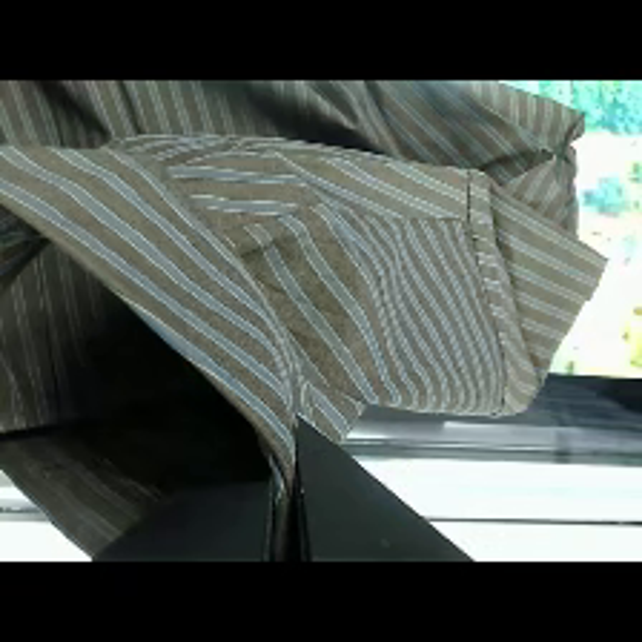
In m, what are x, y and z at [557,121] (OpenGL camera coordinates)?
(0.174, 0.145, -0.411)

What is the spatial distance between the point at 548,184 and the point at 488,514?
0.216 m

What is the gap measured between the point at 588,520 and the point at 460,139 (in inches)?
10.62

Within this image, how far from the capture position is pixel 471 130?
40.3 centimetres

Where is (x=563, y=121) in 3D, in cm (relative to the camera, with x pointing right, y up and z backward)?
(17.8, 14.6, -41.2)

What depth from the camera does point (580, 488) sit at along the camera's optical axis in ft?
1.472

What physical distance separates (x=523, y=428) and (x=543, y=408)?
0.063 ft

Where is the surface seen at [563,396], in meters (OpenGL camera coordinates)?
(0.193, -0.029, -0.446)

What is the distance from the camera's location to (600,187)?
0.423m

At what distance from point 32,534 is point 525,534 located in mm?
320

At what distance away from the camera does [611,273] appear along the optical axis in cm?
42.7

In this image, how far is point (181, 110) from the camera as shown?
0.379 metres

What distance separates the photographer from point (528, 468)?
44.5 centimetres

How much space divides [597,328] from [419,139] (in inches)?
6.70

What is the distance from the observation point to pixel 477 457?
1.446 ft

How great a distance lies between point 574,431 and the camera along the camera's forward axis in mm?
448

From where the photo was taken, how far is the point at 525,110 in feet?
1.333

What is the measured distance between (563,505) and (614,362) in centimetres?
10.3
